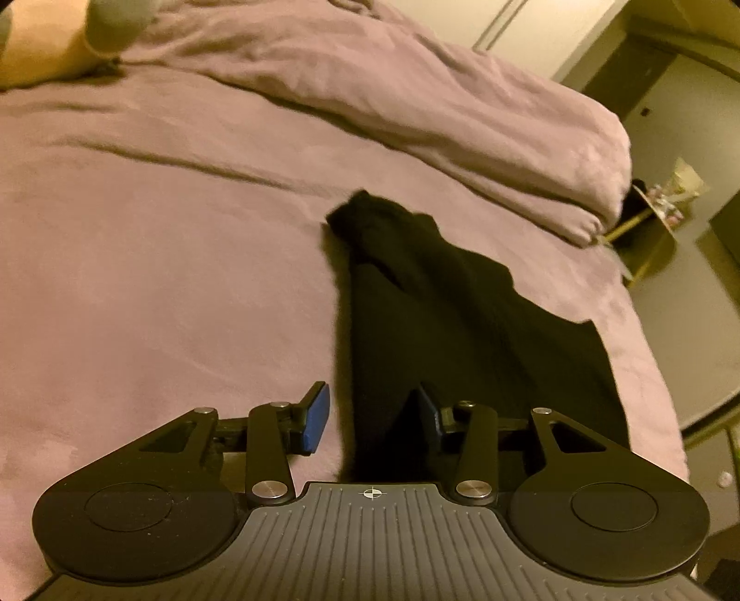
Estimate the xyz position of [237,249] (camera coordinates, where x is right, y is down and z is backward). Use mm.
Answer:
(-88, -38, -218)

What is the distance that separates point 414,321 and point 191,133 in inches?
10.02

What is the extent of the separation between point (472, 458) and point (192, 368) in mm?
146

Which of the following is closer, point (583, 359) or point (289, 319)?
point (289, 319)

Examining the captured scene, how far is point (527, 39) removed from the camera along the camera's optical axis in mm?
1359

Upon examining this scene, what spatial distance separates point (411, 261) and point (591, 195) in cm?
49.7

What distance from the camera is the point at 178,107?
0.907 feet

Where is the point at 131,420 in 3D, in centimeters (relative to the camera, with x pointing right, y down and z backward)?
(-11.3, 5.4, -12.8)

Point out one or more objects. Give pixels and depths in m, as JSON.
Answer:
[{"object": "black garment", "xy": [463, 324], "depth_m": 0.221}, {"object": "small side table", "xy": [648, 227], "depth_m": 1.658}, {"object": "rumpled purple duvet", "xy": [440, 107], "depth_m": 0.432}, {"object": "purple bed cover", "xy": [162, 278], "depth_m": 0.179}]

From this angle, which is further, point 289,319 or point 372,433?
point 289,319

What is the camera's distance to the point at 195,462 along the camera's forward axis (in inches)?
2.54

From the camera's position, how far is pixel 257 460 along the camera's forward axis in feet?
0.23

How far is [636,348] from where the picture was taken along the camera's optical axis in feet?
1.50

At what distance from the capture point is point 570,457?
0.06 metres

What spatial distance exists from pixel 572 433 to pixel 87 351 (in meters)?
0.21

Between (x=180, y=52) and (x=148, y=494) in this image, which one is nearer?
(x=148, y=494)

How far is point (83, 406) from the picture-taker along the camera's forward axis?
118 mm

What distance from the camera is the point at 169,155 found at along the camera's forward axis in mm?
227
